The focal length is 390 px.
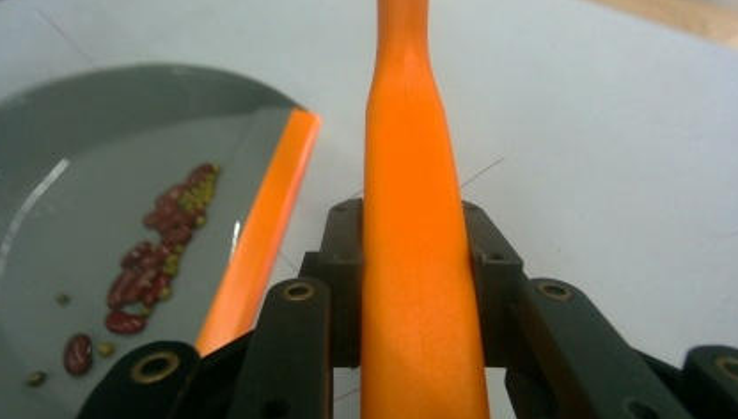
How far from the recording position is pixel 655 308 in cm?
15.4

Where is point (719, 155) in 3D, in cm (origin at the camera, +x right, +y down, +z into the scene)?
(18.2, -2.8, 19.9)

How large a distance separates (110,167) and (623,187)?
26.8 cm

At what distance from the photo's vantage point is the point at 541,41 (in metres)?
0.26

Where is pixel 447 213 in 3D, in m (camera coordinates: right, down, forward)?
(0.018, 0.001, 0.088)

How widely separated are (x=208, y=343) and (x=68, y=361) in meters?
0.06

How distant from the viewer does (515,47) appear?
261mm

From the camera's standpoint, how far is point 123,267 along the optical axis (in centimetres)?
17.3

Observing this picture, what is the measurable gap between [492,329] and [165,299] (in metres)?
0.14

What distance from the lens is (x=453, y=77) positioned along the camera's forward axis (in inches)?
9.59

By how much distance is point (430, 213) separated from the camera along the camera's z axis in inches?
3.47

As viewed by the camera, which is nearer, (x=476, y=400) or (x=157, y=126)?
(x=476, y=400)

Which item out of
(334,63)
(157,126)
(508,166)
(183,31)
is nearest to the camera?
(508,166)

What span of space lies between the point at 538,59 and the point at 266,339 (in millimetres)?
260

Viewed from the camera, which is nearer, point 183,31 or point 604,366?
point 604,366

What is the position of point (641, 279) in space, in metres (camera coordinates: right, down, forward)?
(0.115, 0.030, 0.161)

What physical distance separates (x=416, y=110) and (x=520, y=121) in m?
0.13

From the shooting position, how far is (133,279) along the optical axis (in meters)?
0.17

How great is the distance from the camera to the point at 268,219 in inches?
7.09

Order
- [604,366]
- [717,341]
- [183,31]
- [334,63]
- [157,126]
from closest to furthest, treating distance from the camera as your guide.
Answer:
[604,366], [717,341], [157,126], [334,63], [183,31]

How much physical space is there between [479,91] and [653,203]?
4.34 inches

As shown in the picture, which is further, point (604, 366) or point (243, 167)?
point (243, 167)

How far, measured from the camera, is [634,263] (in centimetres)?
16.6
